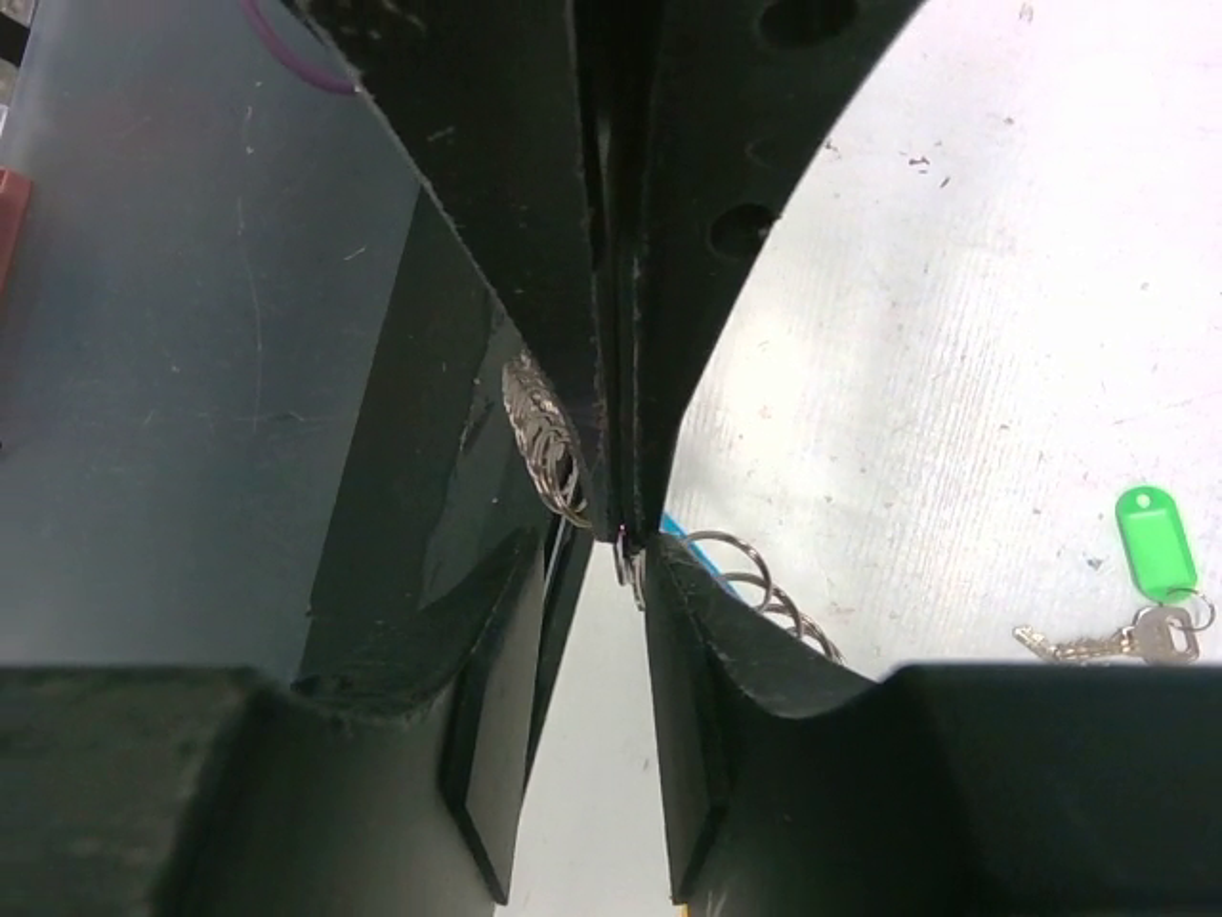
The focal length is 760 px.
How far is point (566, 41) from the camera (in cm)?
6.4
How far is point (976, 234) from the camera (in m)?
0.348
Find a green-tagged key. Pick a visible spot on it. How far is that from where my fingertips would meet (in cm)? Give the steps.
Where the fingertips would meet: at (592, 550), depth ≈ 14.9 cm
Green-tagged key: at (1152, 530), depth ≈ 31.4 cm
Forward = object depth - fingertip depth = 31.4 - 14.9 = 16.5 cm
Right of the fingertips ≈ 23.3 cm
Down from the fingertips ≈ 1.3 cm
Distance = sqrt(forward^2 + right^2 + down^2) = sqrt(16.5^2 + 23.3^2 + 1.3^2) = 28.6 cm
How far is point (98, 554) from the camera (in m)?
0.489
